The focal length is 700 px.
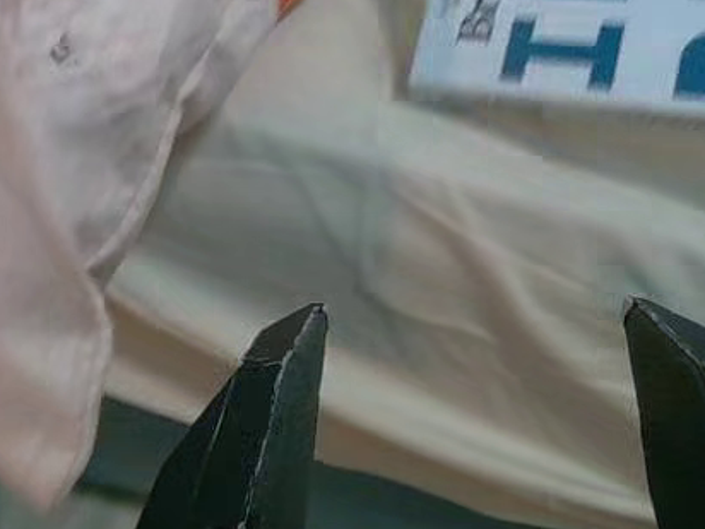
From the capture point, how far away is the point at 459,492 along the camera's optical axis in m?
0.338

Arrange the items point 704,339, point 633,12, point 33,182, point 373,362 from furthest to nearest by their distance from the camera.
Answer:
point 373,362 → point 633,12 → point 33,182 → point 704,339

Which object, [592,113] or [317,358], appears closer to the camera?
[317,358]

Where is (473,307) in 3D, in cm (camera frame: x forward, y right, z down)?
(26.4, 4.6, 1.7)

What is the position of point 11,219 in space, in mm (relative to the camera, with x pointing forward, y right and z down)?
(141, -68, -9)

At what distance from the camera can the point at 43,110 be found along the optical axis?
0.136 m

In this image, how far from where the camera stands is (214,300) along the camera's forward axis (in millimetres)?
279

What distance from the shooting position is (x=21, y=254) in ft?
0.471

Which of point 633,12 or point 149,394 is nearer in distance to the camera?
point 633,12

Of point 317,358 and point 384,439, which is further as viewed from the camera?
point 384,439

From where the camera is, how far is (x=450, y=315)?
0.268 metres

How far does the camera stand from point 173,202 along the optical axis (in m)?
0.259

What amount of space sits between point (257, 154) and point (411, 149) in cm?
5.5

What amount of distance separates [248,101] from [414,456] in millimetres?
168

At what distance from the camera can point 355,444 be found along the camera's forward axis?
0.319 m

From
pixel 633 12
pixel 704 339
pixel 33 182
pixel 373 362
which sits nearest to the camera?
pixel 704 339

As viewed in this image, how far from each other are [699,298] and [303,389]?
0.200 metres

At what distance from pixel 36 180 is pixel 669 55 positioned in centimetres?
19.6

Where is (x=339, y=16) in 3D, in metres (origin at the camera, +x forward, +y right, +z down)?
(0.274, -0.005, -0.099)

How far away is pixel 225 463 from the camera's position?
7.7 centimetres

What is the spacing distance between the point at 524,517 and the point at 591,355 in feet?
0.401

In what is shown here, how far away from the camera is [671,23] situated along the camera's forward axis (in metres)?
0.226
